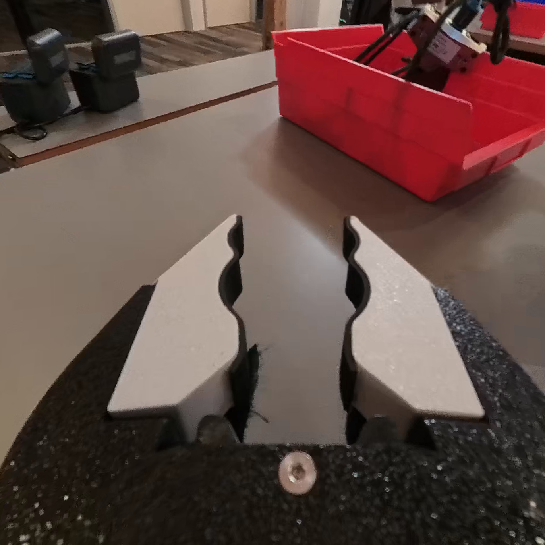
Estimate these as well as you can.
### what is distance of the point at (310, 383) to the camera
191 mm

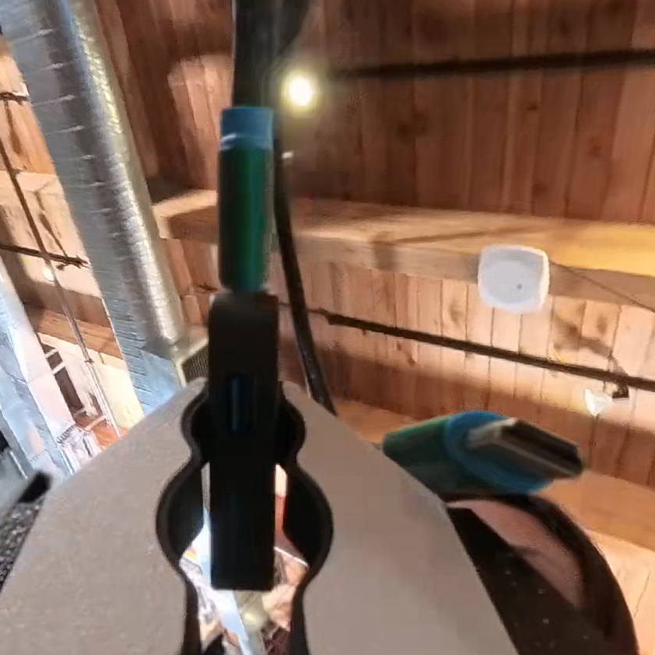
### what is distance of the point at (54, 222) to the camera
4763 mm

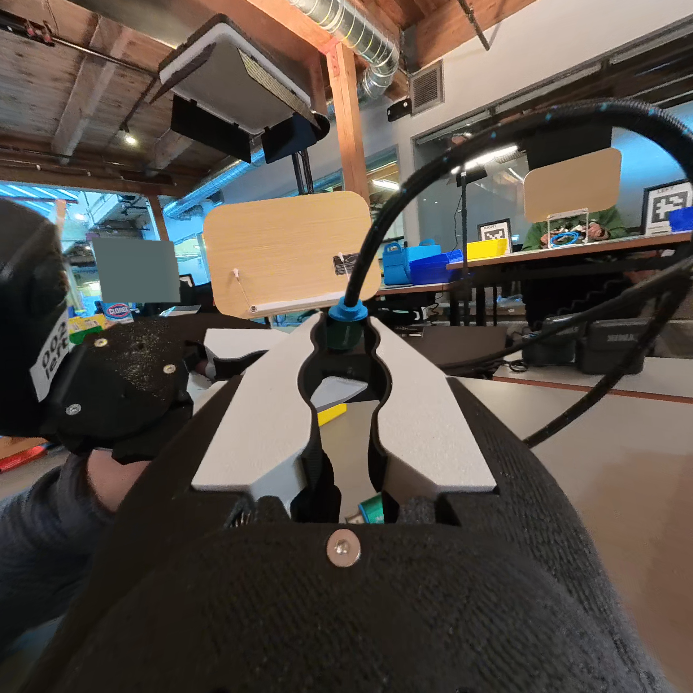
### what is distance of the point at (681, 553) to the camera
194 mm

